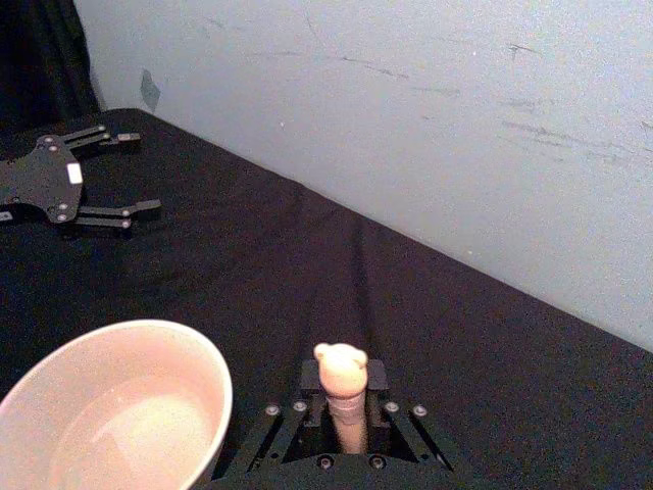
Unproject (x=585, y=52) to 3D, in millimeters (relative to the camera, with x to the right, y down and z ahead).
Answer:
(194, -143, 296)

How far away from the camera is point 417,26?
0.37 metres

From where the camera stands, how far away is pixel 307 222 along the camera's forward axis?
1.631 ft

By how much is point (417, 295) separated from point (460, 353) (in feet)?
0.24

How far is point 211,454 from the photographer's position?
0.21 m

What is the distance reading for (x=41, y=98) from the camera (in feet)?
2.63

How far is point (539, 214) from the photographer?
1.231ft

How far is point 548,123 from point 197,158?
0.48 m

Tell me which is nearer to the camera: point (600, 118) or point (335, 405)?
point (335, 405)

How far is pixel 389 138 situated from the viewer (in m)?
0.44

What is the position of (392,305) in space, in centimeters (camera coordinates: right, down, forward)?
(6.7, 5.9, 39.3)

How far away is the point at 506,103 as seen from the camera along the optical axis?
348mm

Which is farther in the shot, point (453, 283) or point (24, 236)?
point (24, 236)

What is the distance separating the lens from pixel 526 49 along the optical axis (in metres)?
0.32

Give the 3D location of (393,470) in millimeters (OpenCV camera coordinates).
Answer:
(17, 54, 96)

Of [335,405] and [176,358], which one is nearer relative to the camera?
[335,405]

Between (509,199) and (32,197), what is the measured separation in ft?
1.33

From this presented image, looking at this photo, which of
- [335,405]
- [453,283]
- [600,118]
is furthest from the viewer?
[453,283]

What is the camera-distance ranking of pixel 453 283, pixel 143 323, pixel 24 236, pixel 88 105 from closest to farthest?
1. pixel 143 323
2. pixel 453 283
3. pixel 24 236
4. pixel 88 105

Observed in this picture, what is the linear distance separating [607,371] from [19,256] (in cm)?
58.8

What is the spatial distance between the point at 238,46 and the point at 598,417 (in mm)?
558

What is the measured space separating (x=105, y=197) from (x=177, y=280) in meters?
0.21

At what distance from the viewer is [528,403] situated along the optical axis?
0.32 m
